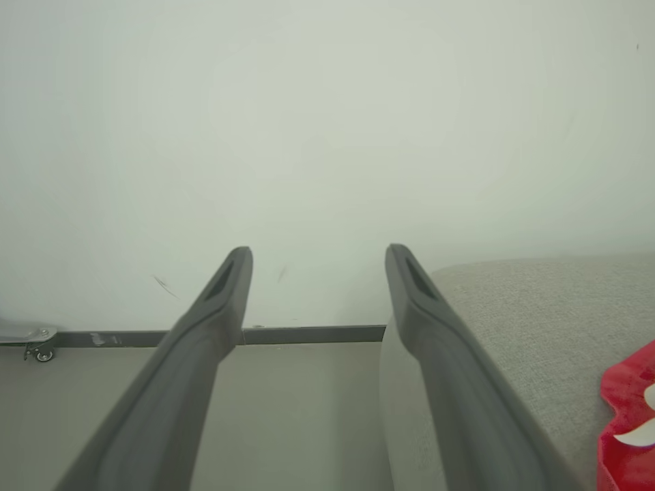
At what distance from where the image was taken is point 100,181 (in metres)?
0.629

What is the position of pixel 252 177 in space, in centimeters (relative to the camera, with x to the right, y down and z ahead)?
(-14.3, -12.9, 63.5)

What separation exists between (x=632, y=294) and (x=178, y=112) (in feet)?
2.219

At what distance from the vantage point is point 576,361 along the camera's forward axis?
0.273 m

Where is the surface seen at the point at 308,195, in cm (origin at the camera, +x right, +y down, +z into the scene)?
(-3.7, -9.8, 65.3)

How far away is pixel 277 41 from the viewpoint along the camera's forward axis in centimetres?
53.7

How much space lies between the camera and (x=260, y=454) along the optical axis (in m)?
0.569

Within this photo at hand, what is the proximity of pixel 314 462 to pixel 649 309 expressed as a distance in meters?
0.518

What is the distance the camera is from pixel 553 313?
33.0 cm

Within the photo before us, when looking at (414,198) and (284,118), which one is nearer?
(284,118)

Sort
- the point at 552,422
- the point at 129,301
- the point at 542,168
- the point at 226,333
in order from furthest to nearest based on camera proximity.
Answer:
the point at 129,301 > the point at 542,168 > the point at 552,422 > the point at 226,333

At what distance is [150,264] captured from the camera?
2.341ft

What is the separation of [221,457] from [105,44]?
73.8 cm

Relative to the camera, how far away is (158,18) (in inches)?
20.47

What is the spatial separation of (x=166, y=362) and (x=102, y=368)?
0.883m

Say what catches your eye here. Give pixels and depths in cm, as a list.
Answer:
- grey seat (552, 306): 33.8 cm
- small caster (39, 351): 74.1 cm

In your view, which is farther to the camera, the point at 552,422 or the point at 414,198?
the point at 414,198

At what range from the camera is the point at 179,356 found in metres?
0.069
